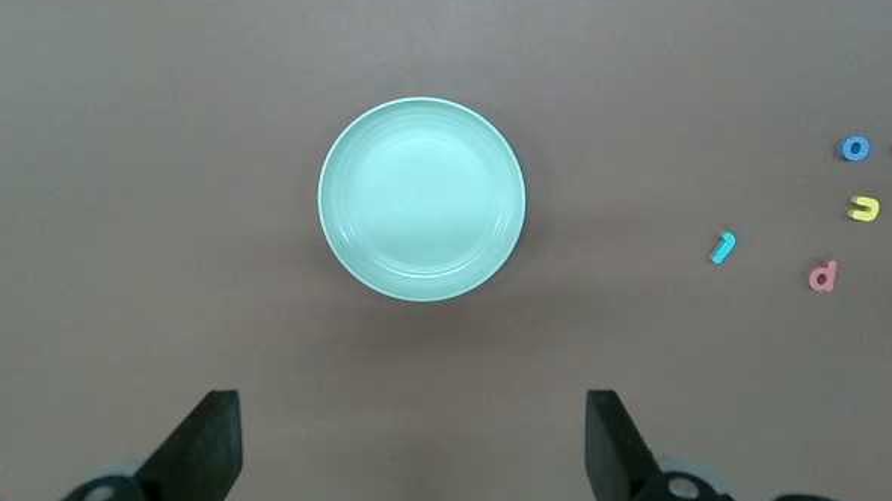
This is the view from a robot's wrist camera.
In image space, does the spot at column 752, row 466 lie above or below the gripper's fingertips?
Below.
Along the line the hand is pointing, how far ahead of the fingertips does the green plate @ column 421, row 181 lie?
41.5 cm.
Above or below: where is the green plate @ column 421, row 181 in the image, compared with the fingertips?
Above.
